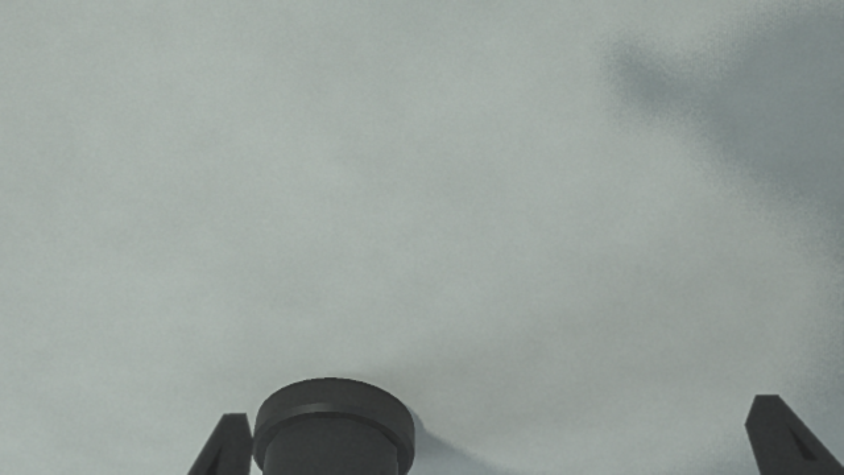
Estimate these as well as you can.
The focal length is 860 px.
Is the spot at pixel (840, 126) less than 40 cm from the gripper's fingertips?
yes
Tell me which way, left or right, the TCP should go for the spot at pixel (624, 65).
right
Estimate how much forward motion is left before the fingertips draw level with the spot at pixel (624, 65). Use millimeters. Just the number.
223
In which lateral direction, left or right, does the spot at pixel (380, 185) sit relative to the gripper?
left
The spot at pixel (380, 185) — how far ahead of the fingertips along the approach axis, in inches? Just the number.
8.9
